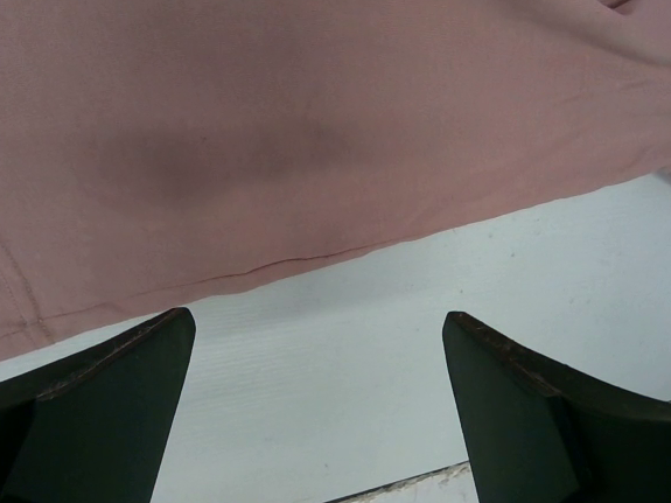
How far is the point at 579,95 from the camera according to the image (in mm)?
246

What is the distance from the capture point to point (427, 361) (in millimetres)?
305

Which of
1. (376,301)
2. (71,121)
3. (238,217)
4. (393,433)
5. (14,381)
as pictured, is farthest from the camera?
(393,433)

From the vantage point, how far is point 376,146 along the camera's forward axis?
222 mm

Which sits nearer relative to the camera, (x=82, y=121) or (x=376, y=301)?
(x=82, y=121)

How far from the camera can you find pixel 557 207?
28.2 cm

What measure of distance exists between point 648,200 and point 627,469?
1.013 ft

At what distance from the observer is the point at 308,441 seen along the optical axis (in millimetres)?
302

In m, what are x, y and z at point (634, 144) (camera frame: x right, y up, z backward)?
(0.180, 0.065, -0.274)

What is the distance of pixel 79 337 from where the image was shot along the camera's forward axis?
217 mm

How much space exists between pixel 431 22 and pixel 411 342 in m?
0.182

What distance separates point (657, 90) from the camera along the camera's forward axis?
261mm

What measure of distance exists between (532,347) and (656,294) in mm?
115

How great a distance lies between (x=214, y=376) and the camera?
0.833 feet

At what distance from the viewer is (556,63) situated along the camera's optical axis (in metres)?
0.233

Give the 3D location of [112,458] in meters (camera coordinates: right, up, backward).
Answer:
(-0.048, -0.045, -0.096)

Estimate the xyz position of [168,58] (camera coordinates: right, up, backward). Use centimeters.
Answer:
(-6.5, 7.5, -17.8)

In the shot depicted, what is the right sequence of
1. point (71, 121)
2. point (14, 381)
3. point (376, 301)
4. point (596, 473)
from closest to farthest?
point (596, 473) → point (14, 381) → point (71, 121) → point (376, 301)

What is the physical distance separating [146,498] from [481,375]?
3.59 inches

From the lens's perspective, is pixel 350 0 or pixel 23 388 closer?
pixel 23 388

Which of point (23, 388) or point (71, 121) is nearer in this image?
point (23, 388)

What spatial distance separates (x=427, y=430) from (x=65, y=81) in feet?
1.020
